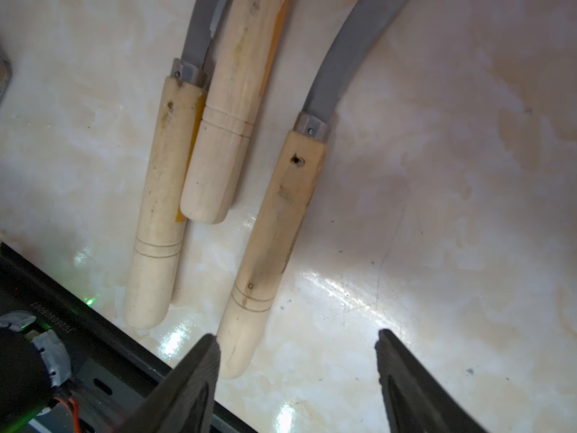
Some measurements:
(1) If the pale wooden-handled sickle at (247, 48) were moved to the right, would it end up farther from the gripper? Yes or no?
Solution: No
(2) If the robot picked up the pale wooden-handled sickle at (247, 48) and carried it over to the wooden handle at (302, 155), would it move up or down in the image?
Solution: down
(3) Is the gripper's fingertip position short of the wooden handle at (302, 155) after moving 25mm forward? Yes or no?
Solution: Yes
(4) gripper goes 40mm forward, fingertips short of the pale wooden-handled sickle at (247, 48)? Yes or no?
Solution: Yes
